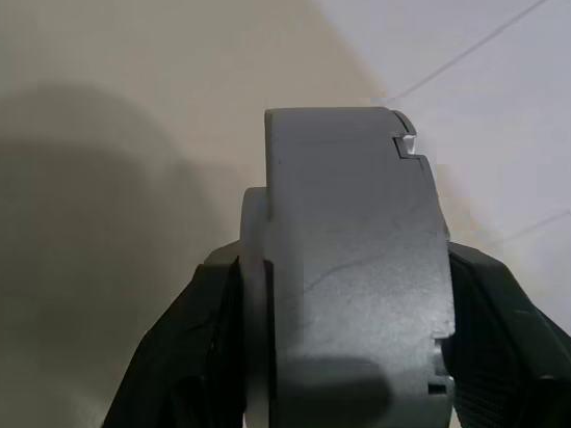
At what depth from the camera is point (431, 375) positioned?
0.06 metres

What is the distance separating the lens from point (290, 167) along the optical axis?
0.08 m

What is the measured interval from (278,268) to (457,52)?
0.52 m

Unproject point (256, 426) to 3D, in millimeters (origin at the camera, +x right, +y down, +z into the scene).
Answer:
(-6, 41, 79)

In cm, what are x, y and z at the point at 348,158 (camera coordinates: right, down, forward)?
(1.2, -1.1, 7.9)

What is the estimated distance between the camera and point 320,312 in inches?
2.55

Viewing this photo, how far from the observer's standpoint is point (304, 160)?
79 millimetres

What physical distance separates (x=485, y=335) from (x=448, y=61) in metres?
0.51

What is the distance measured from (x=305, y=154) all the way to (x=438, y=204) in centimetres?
2.7

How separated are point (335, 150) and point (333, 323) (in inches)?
1.34

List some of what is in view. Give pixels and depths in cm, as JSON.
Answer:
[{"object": "motor housing", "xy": [351, 309], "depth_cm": 6.5}]

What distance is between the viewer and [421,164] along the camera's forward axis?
78 millimetres

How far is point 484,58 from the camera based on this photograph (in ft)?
1.59

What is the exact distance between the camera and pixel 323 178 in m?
0.08

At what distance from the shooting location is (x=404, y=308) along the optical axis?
0.07m
